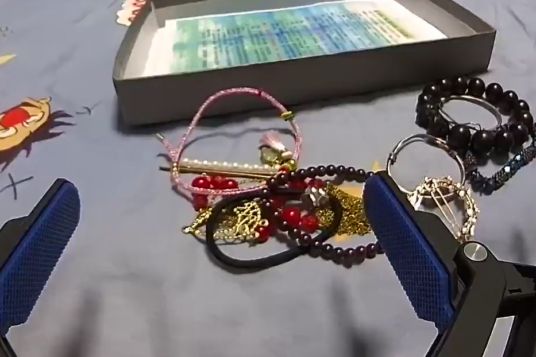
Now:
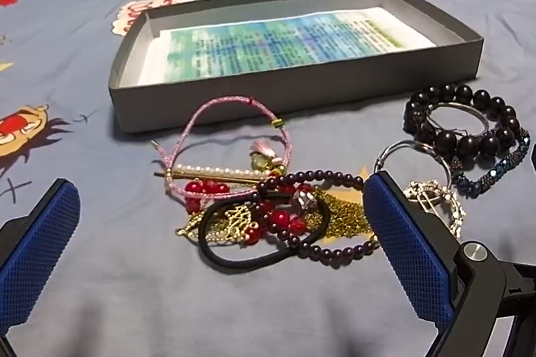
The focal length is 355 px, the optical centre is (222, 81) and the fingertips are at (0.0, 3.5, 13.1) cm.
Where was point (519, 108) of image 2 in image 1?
[532, 102]
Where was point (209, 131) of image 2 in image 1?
[216, 123]
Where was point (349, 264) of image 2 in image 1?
[361, 263]
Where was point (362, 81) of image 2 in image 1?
[372, 73]
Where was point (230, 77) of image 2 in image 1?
[238, 67]
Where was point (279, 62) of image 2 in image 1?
[287, 53]
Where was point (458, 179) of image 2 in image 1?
[472, 175]
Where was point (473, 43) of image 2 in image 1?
[485, 35]
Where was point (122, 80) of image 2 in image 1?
[126, 71]
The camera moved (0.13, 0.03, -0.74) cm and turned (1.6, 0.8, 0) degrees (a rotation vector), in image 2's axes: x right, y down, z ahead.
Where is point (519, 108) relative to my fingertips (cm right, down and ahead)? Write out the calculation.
Match in image 1: (532, 102)
Lens distortion: too large to triangulate
Depth ≈ 19.5 cm
Right of the camera ≈ 22.1 cm
Down from the camera ≈ 2.0 cm
From the fingertips = (right, down, depth) - fingertips = (22.1, 2.0, 19.5) - (0.0, 3.5, 13.1) = (22.1, -1.5, 6.4) cm
Is that point where the fingertips would close? no
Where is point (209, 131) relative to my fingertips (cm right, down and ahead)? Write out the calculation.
Match in image 1: (216, 123)
Lens distortion: small
With the camera's turn undone = (216, 123) rotated by (-1.6, -0.8, 0) degrees = (211, 133)
Disparity in x = 211 - 209 = 2 px, too small to triangulate
Depth ≈ 23.2 cm
Right of the camera = (x - centre x) × depth / focal length = (209 - 222) × 23.2 / 355 = -0.8 cm
Down from the camera = (y - centre y) × depth / focal length = (131 - 81) × 23.2 / 355 = 3.3 cm
From the fingertips = (right, down, depth) - fingertips = (-0.8, 3.3, 23.2) - (0.0, 3.5, 13.1) = (-0.8, -0.2, 10.1) cm
Is that point where the fingertips would close? no
